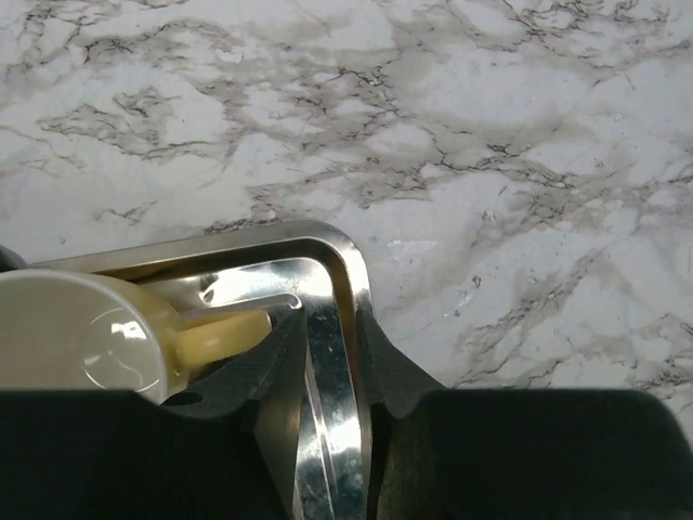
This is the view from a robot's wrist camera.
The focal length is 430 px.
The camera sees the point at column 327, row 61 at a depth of 10.6 in.
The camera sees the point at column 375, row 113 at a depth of 10.7 in.
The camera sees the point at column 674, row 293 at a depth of 12.3 in.
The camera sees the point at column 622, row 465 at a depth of 1.2 in.
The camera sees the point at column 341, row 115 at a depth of 10.6 in.
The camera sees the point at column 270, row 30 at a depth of 10.3 in.
